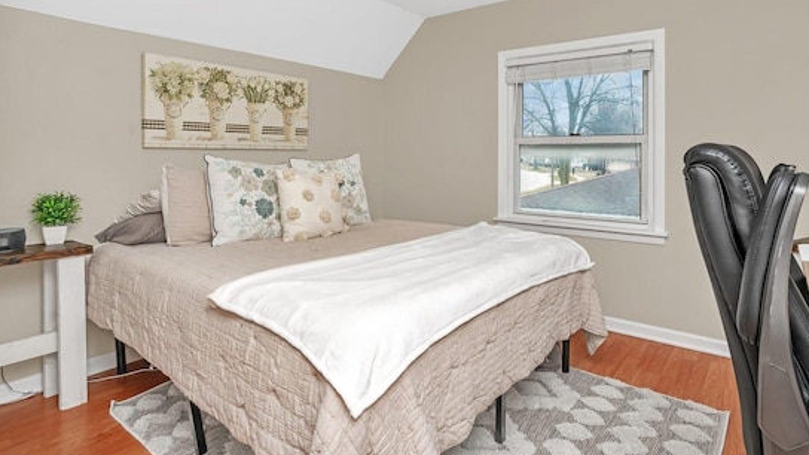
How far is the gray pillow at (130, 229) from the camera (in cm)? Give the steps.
Edges: (95, 235), (164, 228)
Actual size ~ 36.2 cm
Size in the image = sqrt((164 - 95)**2 + (235 - 228)**2) = 69 px
Focal length ~ 460 px
Distance from the camera = focal length * actual size / size in the image = 460 * 36.2 / 69 = 241.3 cm
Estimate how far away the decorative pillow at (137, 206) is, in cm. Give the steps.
Edges: (115, 220), (161, 210)
Actual size ~ 26.1 cm
Size in the image = sqrt((161 - 115)**2 + (220 - 210)**2) = 47 px
Distance from the camera = focal length * actual size / size in the image = 460 * 26.1 / 47 = 255.4 cm
